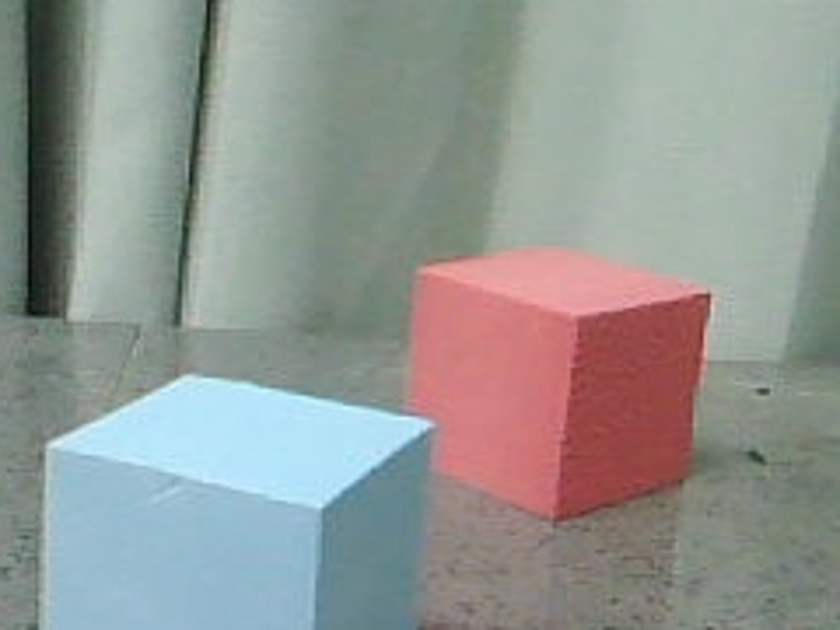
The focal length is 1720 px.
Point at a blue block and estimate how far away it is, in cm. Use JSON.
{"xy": [229, 568], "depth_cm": 32.7}
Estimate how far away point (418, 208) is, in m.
0.650
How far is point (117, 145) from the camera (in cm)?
61.7
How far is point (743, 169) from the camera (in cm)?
63.0
